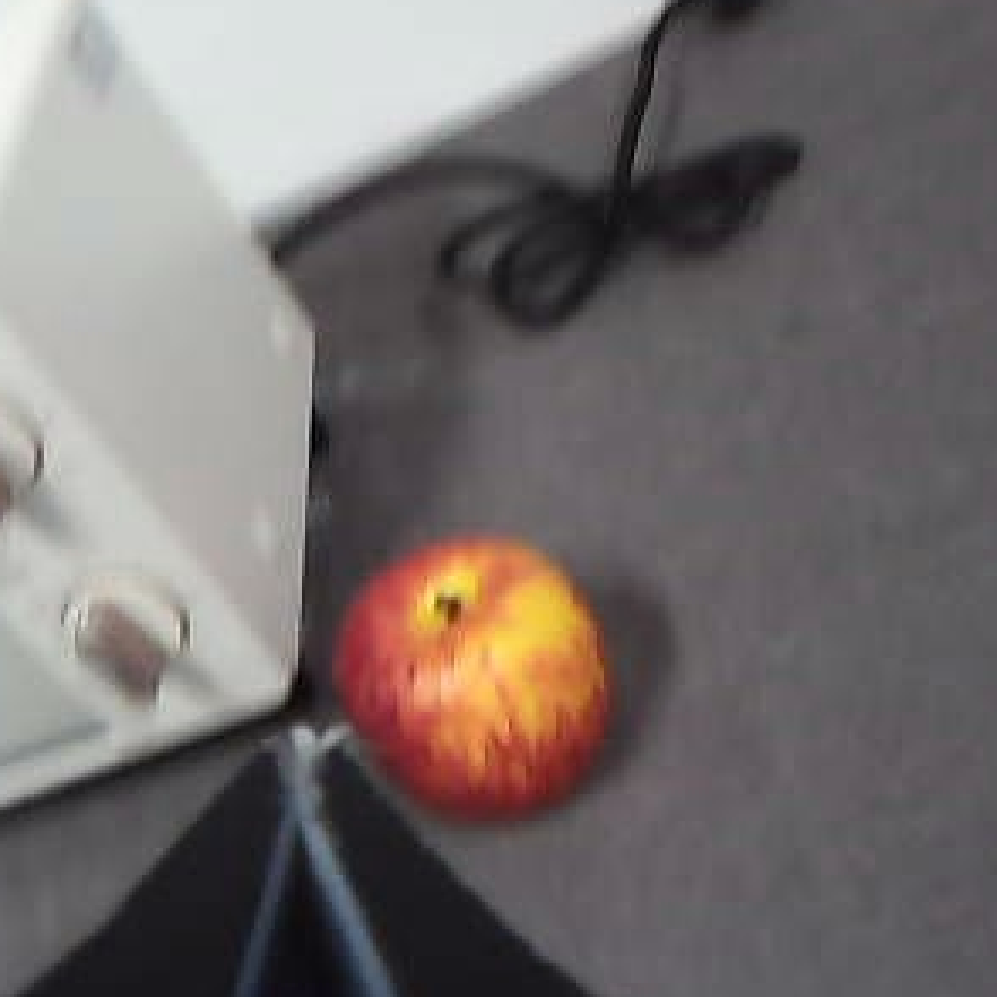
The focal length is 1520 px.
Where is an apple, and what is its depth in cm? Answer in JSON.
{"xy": [469, 646], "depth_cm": 40.2}
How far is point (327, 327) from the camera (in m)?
0.690
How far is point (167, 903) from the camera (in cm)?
9.8
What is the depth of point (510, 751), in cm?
39.9
